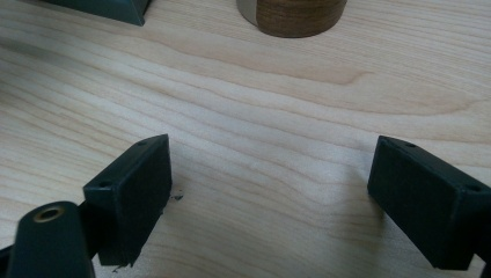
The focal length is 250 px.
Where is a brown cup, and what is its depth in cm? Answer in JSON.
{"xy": [287, 19], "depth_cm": 12.9}
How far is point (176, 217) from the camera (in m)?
0.10
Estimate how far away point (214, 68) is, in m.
0.13
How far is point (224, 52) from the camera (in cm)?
13.7
